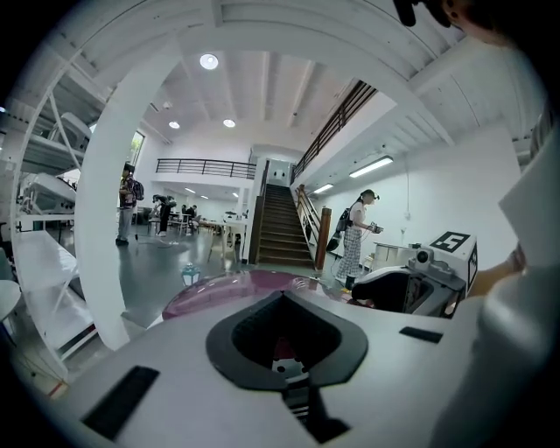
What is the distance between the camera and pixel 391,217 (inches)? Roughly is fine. ~90 inches
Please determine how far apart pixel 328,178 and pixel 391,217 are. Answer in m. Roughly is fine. ~2.50 metres
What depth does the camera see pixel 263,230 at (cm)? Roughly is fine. ~346 centimetres
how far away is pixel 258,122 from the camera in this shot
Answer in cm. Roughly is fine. ~603 centimetres
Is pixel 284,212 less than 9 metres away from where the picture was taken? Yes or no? yes
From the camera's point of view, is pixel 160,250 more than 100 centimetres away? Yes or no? yes
